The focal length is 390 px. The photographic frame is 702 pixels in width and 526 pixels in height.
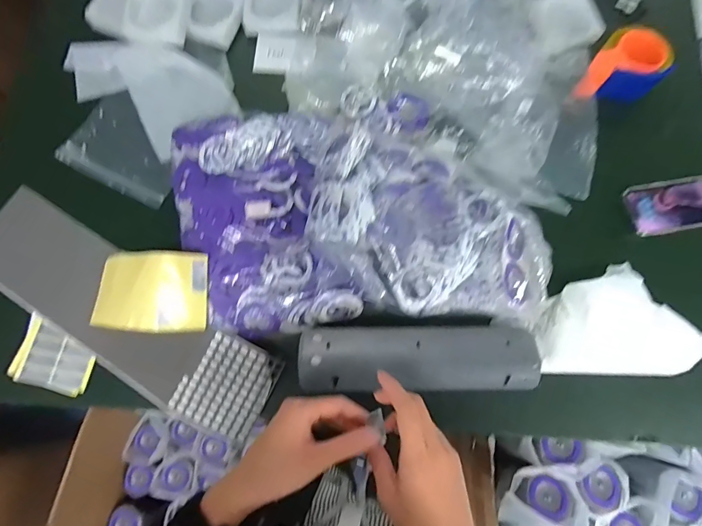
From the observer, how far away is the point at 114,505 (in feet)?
2.895

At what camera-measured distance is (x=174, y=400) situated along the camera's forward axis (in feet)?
1.828

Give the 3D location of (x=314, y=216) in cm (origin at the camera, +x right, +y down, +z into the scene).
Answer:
(-5.0, -6.4, 53.1)

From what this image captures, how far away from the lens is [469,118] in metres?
0.652

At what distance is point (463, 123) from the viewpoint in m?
0.656

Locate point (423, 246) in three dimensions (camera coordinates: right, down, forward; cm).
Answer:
(9.9, -2.3, 53.3)

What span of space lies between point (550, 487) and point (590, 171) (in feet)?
1.723

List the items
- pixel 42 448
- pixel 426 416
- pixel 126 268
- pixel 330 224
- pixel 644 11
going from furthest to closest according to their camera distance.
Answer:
pixel 42 448, pixel 644 11, pixel 126 268, pixel 330 224, pixel 426 416

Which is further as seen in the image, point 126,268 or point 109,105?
point 109,105

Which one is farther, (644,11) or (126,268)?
(644,11)

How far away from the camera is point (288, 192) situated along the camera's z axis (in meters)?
0.586

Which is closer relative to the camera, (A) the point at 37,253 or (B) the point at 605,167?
(B) the point at 605,167

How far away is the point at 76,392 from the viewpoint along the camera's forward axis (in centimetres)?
56.1

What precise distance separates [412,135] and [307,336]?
15.00 inches

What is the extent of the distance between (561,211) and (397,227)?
24.1cm

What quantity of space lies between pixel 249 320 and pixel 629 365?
1.744ft

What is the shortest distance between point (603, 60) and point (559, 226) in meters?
0.289

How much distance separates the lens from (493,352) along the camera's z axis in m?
0.506

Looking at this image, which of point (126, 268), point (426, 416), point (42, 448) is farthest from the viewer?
point (42, 448)

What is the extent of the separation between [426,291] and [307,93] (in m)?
0.405

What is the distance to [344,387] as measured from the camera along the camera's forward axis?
1.623 feet

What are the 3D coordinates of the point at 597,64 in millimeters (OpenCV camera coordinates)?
(411, -330, 648)

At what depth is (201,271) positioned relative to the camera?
55.2cm
